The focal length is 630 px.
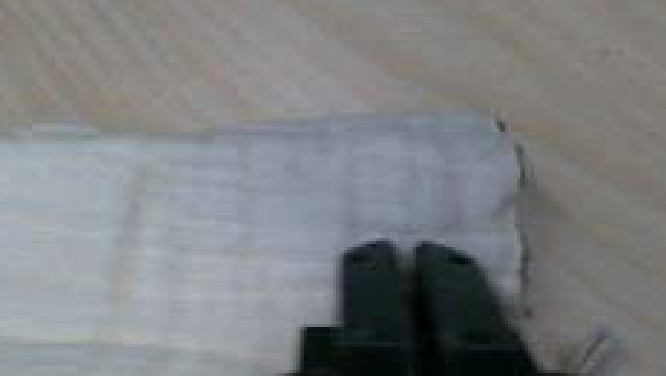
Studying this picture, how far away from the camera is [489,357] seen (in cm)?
7.1

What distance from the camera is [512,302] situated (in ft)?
0.336

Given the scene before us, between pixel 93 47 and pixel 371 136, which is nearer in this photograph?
pixel 371 136

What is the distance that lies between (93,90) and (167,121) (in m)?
0.021

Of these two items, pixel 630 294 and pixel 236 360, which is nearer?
pixel 236 360

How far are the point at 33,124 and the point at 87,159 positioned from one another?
0.035 m

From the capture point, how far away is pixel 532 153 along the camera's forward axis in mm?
134

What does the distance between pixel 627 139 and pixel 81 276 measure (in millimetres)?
113

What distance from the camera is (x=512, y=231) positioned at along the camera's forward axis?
0.104 metres

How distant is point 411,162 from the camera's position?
0.111 metres

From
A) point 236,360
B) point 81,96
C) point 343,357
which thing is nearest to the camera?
point 343,357

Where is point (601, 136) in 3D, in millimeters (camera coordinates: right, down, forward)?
(58, -11, 135)

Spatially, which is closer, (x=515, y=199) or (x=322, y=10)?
(x=515, y=199)

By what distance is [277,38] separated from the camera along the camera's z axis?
15.3 centimetres

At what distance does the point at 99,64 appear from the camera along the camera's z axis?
5.98 inches

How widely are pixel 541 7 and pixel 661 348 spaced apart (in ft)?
0.277

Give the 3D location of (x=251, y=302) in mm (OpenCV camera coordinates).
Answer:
(-13, 18, 98)

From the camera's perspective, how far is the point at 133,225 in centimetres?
10.9

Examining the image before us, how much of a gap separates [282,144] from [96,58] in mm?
63

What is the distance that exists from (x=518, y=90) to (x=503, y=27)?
18 millimetres

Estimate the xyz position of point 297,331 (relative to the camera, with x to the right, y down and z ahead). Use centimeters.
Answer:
(-0.6, 2.3, 9.6)

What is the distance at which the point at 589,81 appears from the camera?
14.3 centimetres

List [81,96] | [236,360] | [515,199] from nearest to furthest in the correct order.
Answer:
1. [236,360]
2. [515,199]
3. [81,96]
